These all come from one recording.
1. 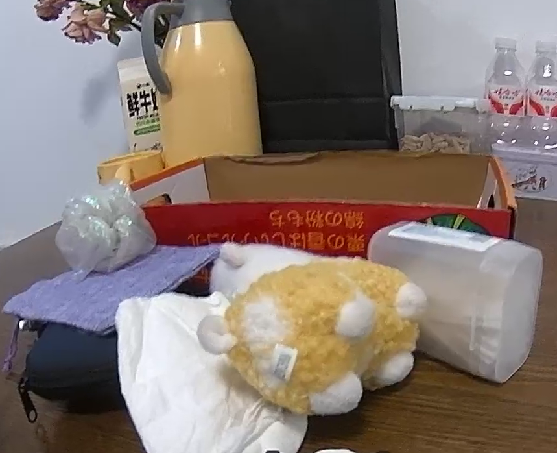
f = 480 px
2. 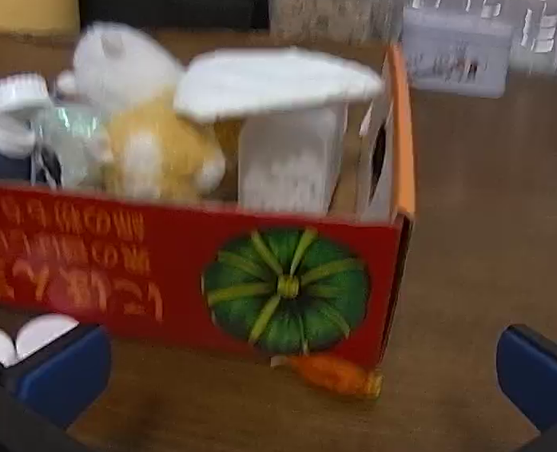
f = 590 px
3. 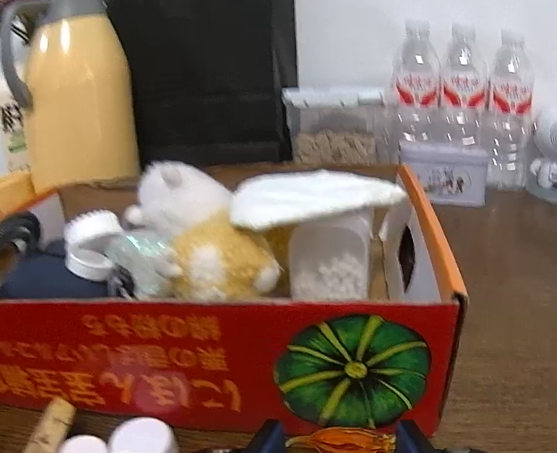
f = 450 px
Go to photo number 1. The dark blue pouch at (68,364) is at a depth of 21.1 cm.
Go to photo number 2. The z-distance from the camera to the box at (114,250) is 21.0 cm.
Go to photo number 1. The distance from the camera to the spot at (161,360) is 19.1 cm.
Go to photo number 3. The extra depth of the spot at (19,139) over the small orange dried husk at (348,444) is 40.8 cm.
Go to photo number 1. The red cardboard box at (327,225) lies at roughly 29.7 cm from the camera.
